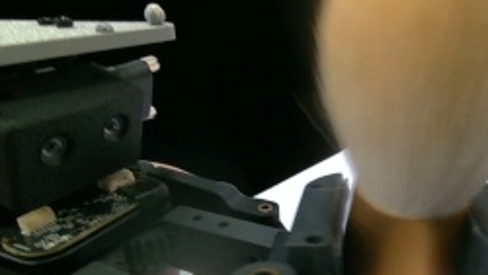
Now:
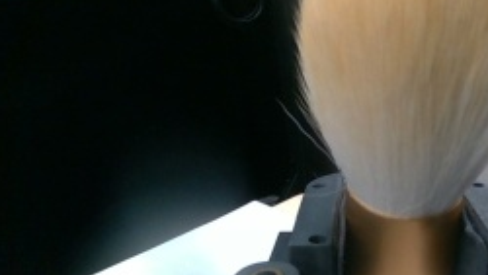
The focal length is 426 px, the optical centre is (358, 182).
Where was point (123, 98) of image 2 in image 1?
[265, 39]
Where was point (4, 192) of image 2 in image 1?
[178, 137]
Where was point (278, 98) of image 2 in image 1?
hidden
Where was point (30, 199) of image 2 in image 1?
[198, 144]
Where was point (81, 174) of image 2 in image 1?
[235, 117]
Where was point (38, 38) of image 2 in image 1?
out of view
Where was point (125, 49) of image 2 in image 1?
out of view
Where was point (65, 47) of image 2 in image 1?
out of view
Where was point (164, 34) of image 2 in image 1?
out of view
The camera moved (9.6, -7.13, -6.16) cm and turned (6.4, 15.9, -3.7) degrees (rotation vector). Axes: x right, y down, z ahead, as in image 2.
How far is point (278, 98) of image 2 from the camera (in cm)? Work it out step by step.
Match in image 1: hidden, so can't triangulate
Depth by eye: about 168.3 cm
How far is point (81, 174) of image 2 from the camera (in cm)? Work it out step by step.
Match in image 1: (235, 117)
Lens distortion: small
Corrected for the turn = (235, 117) rotated by (-6.4, -15.9, 3.7) degrees = (98, 147)
Disparity in y = 147 - 174 = -27 px
Pixels from centre = 147 - 182 = -35 px
Depth = (focal length * move down - pixels from centre * move ahead) / disparity = (426 * (-7.13) - (-35) * (-6.16)) / (-27) = (-3037.38 - 215.6) / (-27) = -3252.98 / (-27) = 120.5 cm
